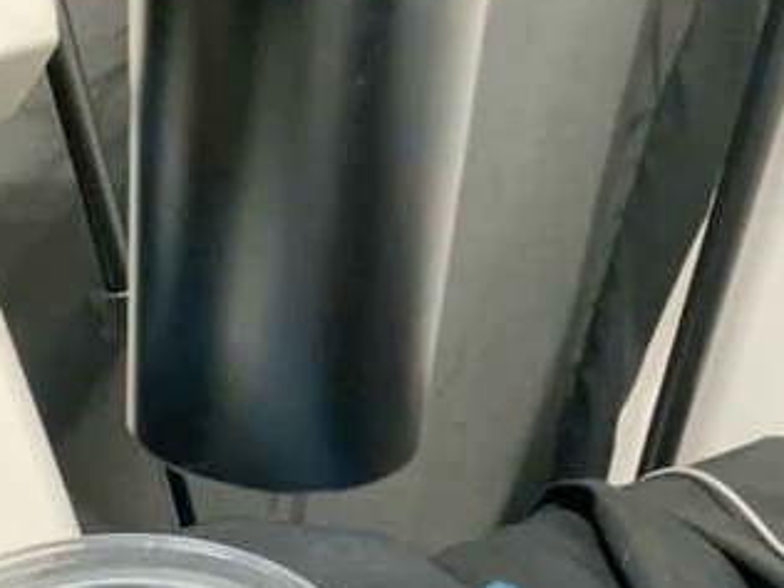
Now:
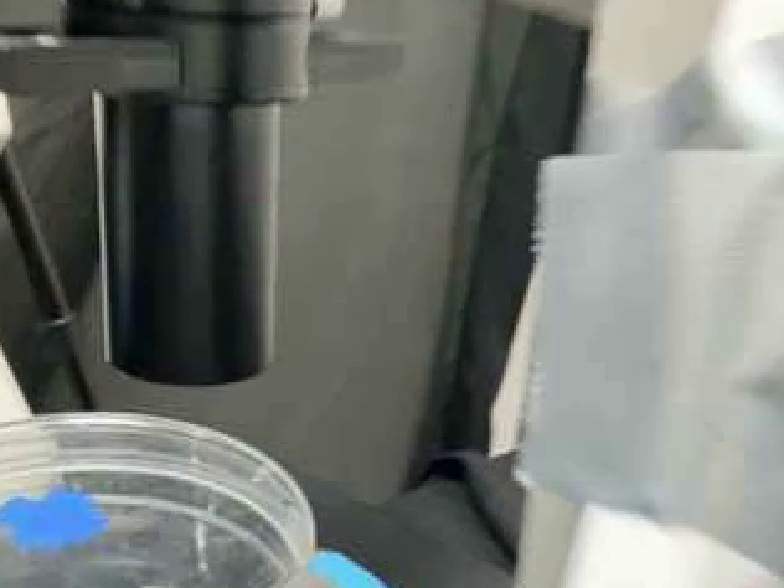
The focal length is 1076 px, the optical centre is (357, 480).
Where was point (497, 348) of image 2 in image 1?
[629, 353]
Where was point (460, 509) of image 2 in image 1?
[585, 552]
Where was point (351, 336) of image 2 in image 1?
[462, 327]
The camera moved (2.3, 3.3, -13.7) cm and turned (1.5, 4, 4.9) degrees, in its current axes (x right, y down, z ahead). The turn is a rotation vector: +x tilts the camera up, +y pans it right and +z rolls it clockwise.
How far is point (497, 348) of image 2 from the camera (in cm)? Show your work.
Same point in image 1: (629, 353)
Lens distortion: small
With the camera's turn undone = (629, 353) rotated by (-1.5, -4, -4.9) degrees = (539, 364)
Parallax in x = 539 - 497 = 42 px
Pixels from centre = 539 - 357 = 182 px
Depth = (focal length * move right - pixels from centre * move ahead) / parallax = (1076 * 2.3 - 182 * (-13.7)) / 42 = (2474.8 - (-2493.4)) / 42 = 4968.2 / 42 = 118.3 cm
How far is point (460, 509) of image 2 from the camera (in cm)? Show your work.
Same point in image 1: (585, 552)
Lens distortion: small
With the camera's turn undone = (585, 552) rotated by (-1.5, -4, -4.9) degrees = (514, 563)
Parallax in x = 514 - 460 = 54 px
Pixels from centre = 514 - 357 = 157 px
Depth = (focal length * move right - pixels from centre * move ahead) / parallax = (1076 * 2.3 - 157 * (-13.7)) / 54 = (2474.8 - (-2150.9)) / 54 = 4625.7 / 54 = 85.7 cm
